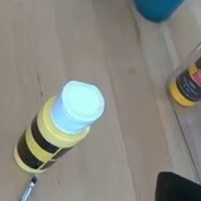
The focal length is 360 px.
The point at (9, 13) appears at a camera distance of 0.34 m.
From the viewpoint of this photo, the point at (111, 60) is 0.37 m away.
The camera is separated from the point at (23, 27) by 0.34 m.
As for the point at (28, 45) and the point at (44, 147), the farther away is the point at (28, 45).
